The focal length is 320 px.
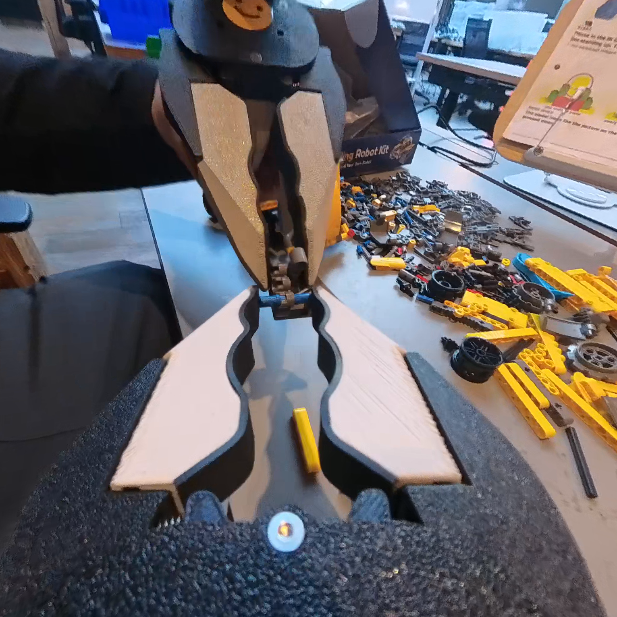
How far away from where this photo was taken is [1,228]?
0.358 metres

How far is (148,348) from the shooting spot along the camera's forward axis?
33.6 cm

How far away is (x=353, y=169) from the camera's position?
53.0 centimetres

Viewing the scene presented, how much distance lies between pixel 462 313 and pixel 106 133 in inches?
12.75

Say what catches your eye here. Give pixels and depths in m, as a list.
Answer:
- blue axle (273, 300): 0.147 m
- kit box (375, 104): 0.505 m
- stand (593, 84): 0.490 m
- short yellow beam (306, 445): 0.184 m

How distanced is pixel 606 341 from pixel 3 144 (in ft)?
1.755

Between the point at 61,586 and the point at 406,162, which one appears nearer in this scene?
the point at 61,586

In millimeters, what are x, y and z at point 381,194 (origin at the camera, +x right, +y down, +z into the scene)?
(102, -163, 488)

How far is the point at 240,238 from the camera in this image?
14.8 cm

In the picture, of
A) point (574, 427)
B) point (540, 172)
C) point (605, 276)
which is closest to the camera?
point (574, 427)

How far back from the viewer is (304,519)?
0.162m

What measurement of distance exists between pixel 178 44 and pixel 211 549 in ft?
0.670

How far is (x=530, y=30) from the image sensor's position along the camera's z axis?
3.869m

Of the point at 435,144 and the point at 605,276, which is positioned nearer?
the point at 605,276

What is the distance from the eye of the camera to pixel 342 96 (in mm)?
181

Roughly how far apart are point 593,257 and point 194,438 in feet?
1.805

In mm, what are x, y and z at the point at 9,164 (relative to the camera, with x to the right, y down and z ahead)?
(-240, -115, 251)

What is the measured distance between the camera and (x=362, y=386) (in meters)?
0.085
